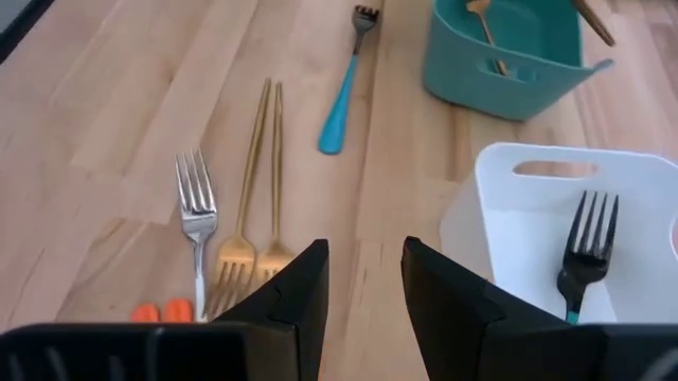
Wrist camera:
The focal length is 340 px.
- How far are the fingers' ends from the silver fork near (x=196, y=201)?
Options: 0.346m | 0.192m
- 0.192m
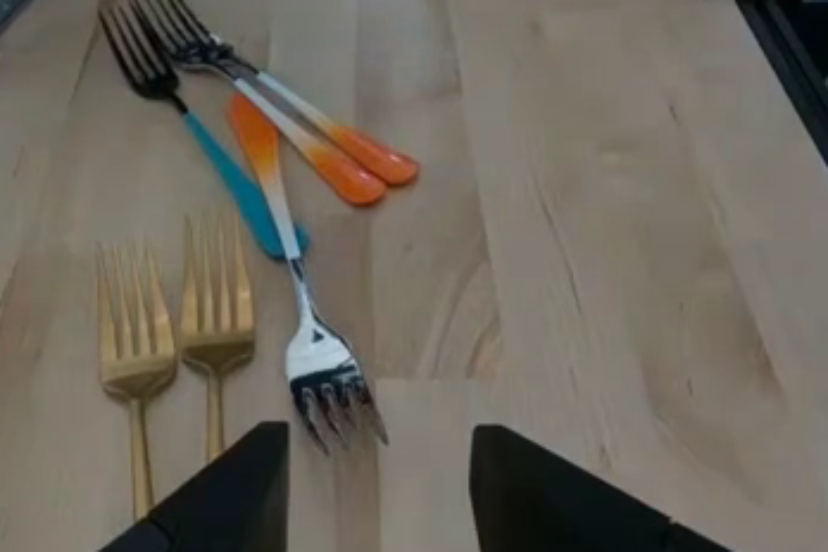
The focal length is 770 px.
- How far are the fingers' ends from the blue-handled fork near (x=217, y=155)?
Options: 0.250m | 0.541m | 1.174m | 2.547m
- 0.250m
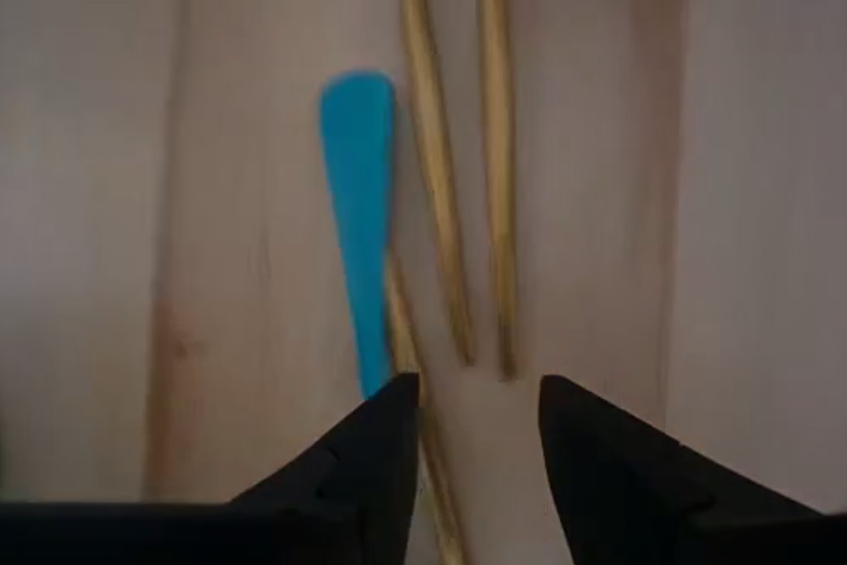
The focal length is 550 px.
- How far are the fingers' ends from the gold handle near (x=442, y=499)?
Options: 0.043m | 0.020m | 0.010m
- 0.043m
